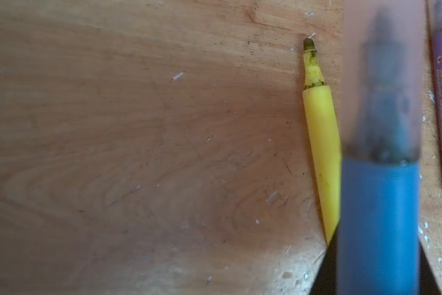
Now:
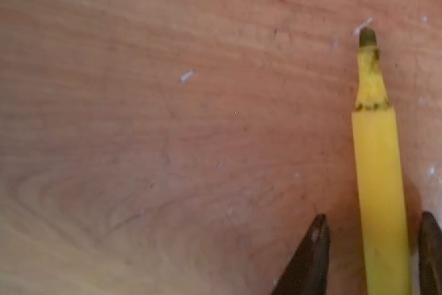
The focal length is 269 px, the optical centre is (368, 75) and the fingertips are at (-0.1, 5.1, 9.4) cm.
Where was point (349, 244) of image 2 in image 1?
[309, 182]
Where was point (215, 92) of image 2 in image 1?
[202, 87]
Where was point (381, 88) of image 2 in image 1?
[318, 74]
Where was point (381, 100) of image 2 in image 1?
[317, 80]
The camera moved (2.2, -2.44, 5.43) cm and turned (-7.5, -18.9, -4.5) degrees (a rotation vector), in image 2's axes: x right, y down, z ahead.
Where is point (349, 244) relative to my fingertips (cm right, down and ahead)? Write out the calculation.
In image 1: (309, 182)
Lens distortion: small
Without the rotation = (309, 182) rotated by (7.5, 18.9, 4.5) degrees = (393, 140)
Shift in y = 140 − 244 = -104 px
Pixels from centre = 140 − 75 = 65 px
Depth = (focal length × move down − pixels from centre × move ahead) / shift = (269 × (-2.44) − 65 × 5.43) / (-104) = (-656.36 − 352.95) / (-104) = -1009.31 / (-104) = 9.7 cm
Right of the camera ≈ -0.7 cm
Down from the camera ≈ 5.7 cm
From the fingertips = (right, down, depth) − fingertips = (-0.7, 5.7, 9.7) − (-0.1, 5.1, 9.4) = (-0.6, 0.6, 0.3) cm
Between the fingers? yes
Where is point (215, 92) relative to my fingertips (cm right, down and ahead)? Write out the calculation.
In image 1: (202, 87)
Lens distortion: small
Without the rotation = (202, 87) rotated by (7.5, 18.9, 4.5) degrees = (307, 44)
Shift in x = 307 − 215 = 92 px
Pixels from centre = 307 − 368 = -61 px
Depth = (focal length × move right − pixels from centre × move ahead) / shift = (269 × 2.2 − (-61) × 5.43) / 92 = (591.8 − (-331.23)) / 92 = 923.03 / 92 = 10.0 cm
Right of the camera = (x − centre x) × depth / focal length = (215 − 368) × 10.0 / 269 = -5.7 cm
Down from the camera = (y − centre y) × depth / focal length = (92 − 75) × 10.0 / 269 = 0.6 cm
From the fingertips = (right, down, depth) − fingertips = (-5.7, 0.6, 10.0) − (-0.1, 5.1, 9.4) = (-5.6, -4.5, 0.6) cm
Between the fingers? no
